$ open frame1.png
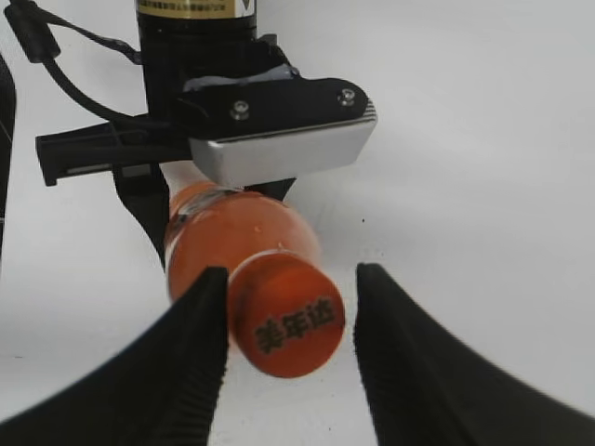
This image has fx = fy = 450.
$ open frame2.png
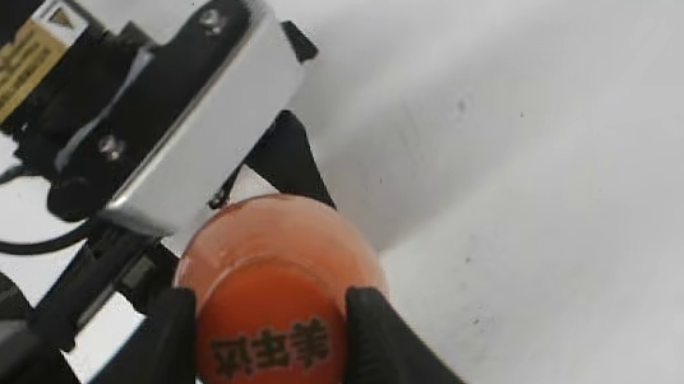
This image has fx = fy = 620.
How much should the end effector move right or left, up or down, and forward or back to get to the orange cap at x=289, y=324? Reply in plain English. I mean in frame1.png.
Go 0.1 inches left, 0.1 inches down and 0.3 inches back.

